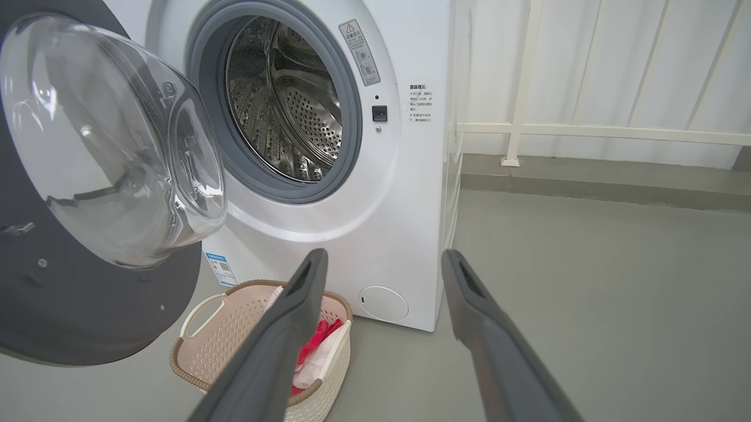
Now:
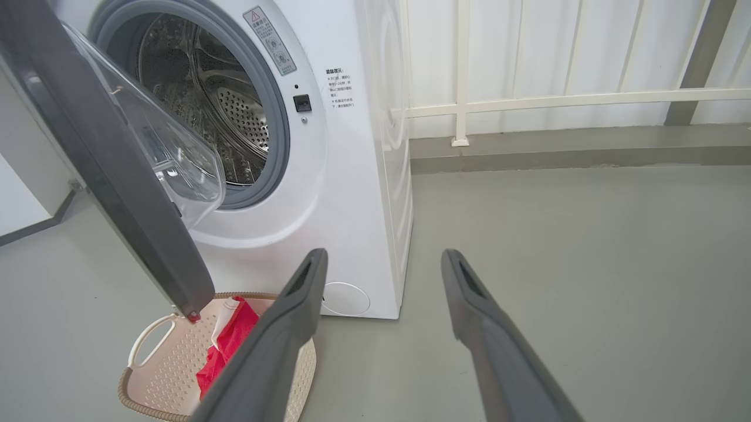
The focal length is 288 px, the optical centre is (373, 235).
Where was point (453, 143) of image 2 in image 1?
[502, 162]
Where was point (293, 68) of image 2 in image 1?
[377, 80]
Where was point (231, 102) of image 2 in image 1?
[297, 101]
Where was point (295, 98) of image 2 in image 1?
[374, 108]
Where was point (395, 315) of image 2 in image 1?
[431, 328]
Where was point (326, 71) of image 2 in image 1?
[410, 86]
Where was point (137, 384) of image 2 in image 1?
[186, 354]
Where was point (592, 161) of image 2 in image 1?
[650, 198]
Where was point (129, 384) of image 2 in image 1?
[179, 353]
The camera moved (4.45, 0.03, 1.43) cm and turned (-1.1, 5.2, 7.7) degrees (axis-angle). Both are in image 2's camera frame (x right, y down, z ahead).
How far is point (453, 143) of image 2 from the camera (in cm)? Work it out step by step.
Same point in image 1: (502, 162)
Lens distortion: small
Corrected for the turn = (502, 162) rotated by (1.1, -5.2, -7.7) degrees = (462, 144)
Disparity in x = 462 - 453 = 9 px, too small to triangulate
Depth by eye ≈ 124.1 cm
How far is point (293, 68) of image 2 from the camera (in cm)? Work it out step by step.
Same point in image 1: (377, 80)
Lens distortion: small
Corrected for the turn = (377, 80) rotated by (1.1, -5.2, -7.7) degrees = (329, 74)
Disparity in x = 329 - 293 = 36 px
Pixels from centre = 329 - 373 = -44 px
Depth = (focal length · move right - pixels from centre · move ahead) / disparity = (288 · 4.45 - (-44) · 1.43) / 36 = (1281.6 - (-62.92)) / 36 = 1344.52 / 36 = 37.3 cm
